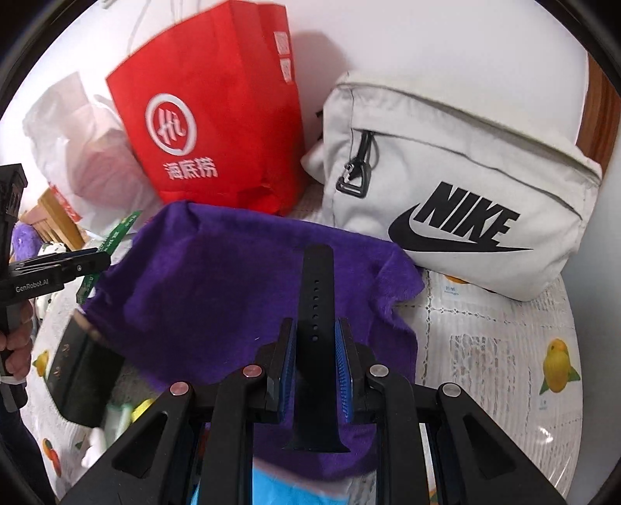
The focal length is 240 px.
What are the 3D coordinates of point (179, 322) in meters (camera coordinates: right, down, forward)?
(-0.144, 0.062, 0.220)

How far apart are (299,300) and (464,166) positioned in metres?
0.166

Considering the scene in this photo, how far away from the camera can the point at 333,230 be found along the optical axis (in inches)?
9.28

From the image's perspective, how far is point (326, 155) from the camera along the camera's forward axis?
23.6 cm

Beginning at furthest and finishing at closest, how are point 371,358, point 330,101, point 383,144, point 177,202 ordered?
point 177,202, point 330,101, point 383,144, point 371,358

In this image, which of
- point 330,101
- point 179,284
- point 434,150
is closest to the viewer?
point 434,150

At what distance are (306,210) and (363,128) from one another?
5.84 inches

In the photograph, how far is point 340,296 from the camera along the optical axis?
22.3cm

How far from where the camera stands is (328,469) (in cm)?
11.0

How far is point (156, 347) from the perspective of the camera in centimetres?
20.0

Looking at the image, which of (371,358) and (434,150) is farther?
(434,150)

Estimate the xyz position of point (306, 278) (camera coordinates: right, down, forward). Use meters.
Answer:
(-0.006, 0.009, 0.145)

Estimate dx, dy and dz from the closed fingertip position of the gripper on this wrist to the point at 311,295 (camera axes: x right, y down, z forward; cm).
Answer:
(-0.4, -1.9, 0.6)

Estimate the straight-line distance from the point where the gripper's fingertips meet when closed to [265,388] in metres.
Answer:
0.058

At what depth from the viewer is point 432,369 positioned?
17.2cm

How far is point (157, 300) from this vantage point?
0.784ft

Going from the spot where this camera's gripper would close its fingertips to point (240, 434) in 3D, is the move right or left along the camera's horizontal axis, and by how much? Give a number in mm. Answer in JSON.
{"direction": "left", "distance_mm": 21}

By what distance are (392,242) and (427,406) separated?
0.563 feet

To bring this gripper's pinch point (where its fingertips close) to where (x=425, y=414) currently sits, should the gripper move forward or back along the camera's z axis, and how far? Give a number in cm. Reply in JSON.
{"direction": "back", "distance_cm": 6.6}

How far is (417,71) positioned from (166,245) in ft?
1.366

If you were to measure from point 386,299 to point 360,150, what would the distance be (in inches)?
5.28

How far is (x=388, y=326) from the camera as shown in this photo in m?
0.166

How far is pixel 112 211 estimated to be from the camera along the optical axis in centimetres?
27.8

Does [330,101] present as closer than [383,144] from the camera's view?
No

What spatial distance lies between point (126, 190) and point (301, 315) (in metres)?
0.370

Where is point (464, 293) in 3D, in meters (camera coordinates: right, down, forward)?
(0.155, 0.031, 0.213)

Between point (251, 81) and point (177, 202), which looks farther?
point (177, 202)
